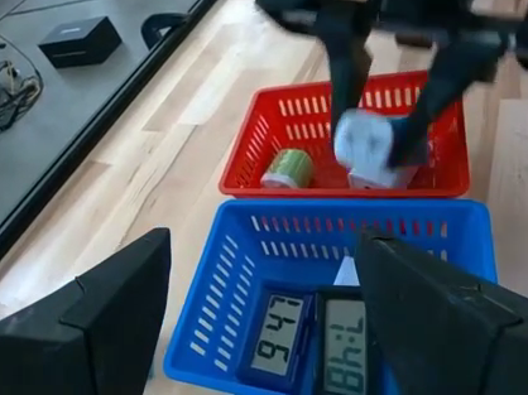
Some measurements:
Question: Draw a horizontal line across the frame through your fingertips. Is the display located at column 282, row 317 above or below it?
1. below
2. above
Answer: 1. below

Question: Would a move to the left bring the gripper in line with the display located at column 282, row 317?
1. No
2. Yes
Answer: 1. No

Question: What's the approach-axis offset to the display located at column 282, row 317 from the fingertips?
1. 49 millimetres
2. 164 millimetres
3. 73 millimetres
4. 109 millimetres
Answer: 4. 109 millimetres

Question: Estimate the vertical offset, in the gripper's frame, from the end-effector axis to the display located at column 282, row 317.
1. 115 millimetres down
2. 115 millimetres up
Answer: 1. 115 millimetres down

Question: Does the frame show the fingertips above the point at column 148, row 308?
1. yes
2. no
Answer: 1. yes

